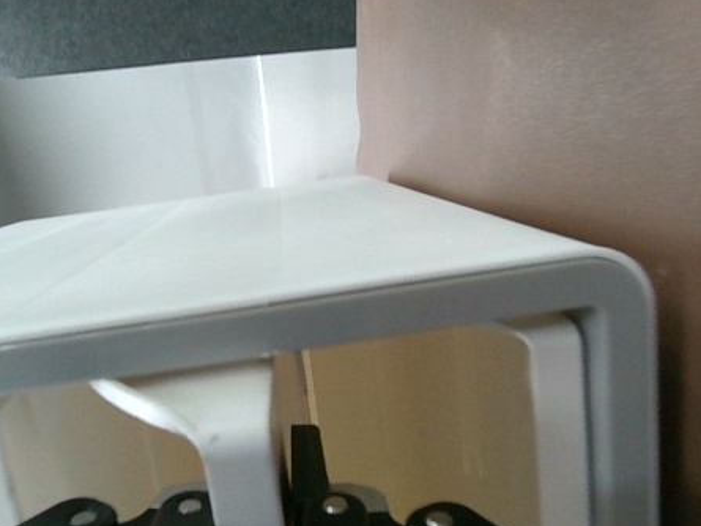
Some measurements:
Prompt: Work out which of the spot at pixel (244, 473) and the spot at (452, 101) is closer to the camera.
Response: Pretty sure it's the spot at pixel (244, 473).

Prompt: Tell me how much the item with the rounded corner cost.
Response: The photo doesn't show what it cost, so I can't tell.

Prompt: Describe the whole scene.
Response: A white, table-like object with a grey front edge and a rounded corner fills much of the view, with a tan surface visible beneath it. A brownish-pink panel stands on the right, and a pale surface and a dark grey area are behind. Black gripper parts with metal fasteners show at the bottom.

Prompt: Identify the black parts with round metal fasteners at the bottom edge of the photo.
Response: They look like the fingers or linkages of the gripper that the camera is mounted on.

